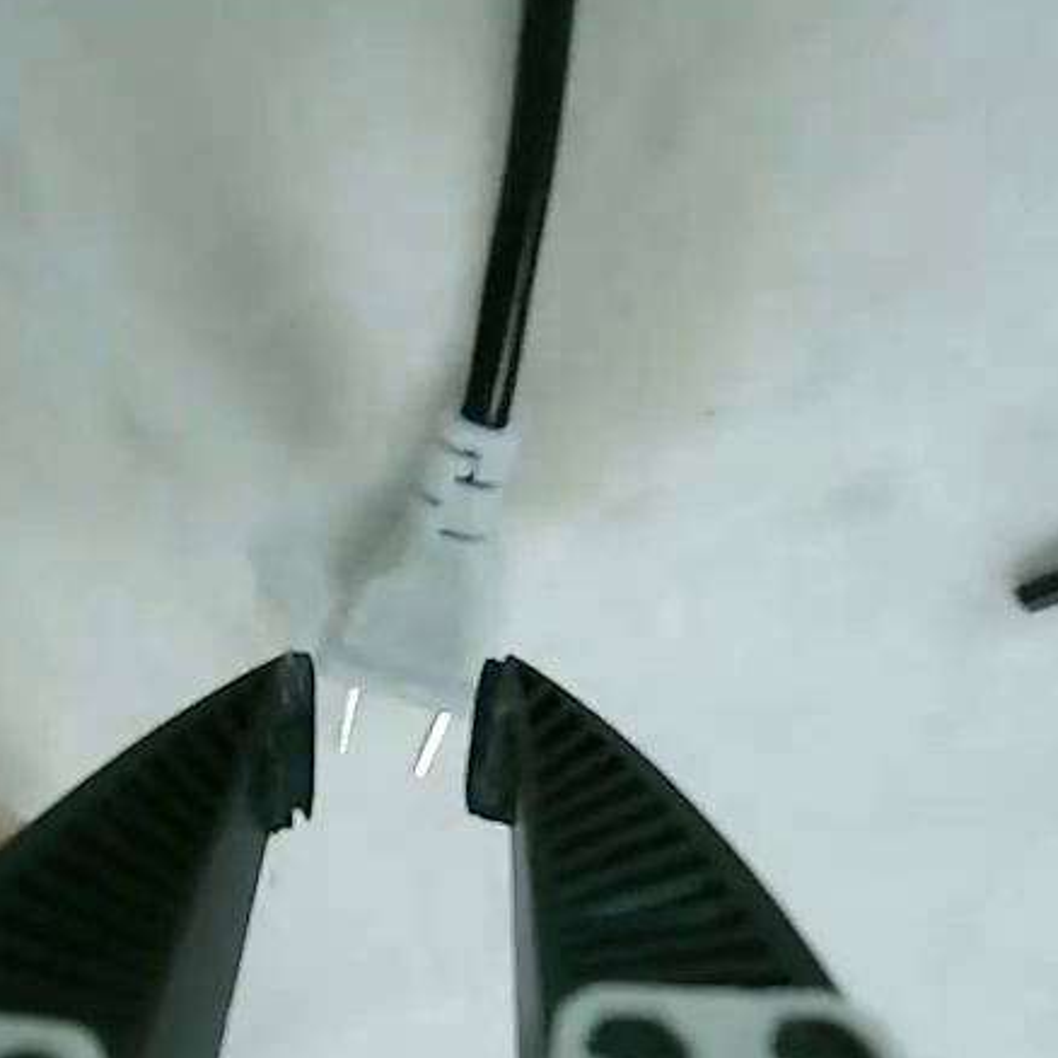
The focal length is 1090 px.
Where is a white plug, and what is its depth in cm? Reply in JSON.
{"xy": [419, 631], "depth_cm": 14.6}
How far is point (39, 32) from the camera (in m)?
0.110
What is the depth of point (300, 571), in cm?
14.8
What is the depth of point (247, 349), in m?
0.128
